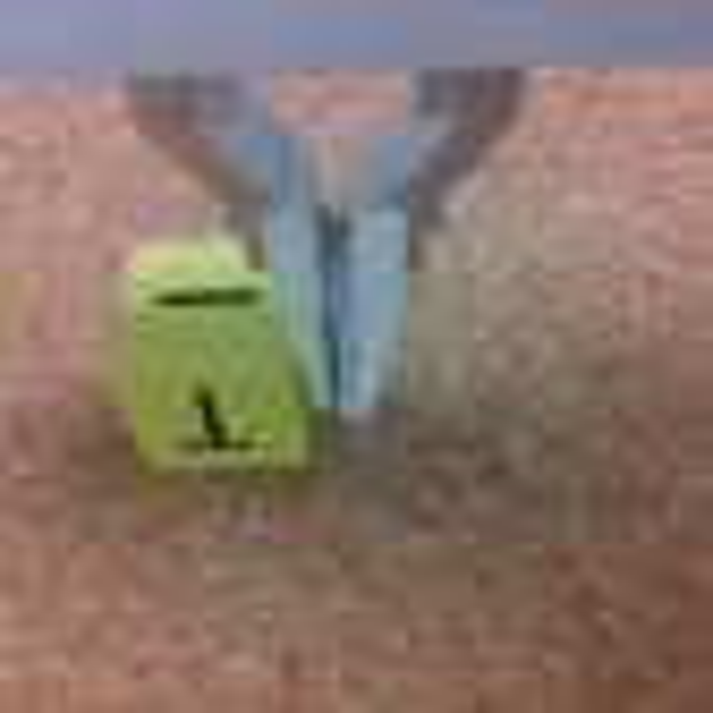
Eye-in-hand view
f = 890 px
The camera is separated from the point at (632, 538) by 18.1 cm.
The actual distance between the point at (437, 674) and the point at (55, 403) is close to 10.3 cm.
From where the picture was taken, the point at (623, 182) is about 24.7 cm away.
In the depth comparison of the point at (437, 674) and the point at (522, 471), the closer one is the point at (437, 674).
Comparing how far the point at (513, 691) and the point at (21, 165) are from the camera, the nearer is the point at (513, 691).
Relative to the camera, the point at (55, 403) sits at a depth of 20.2 cm.
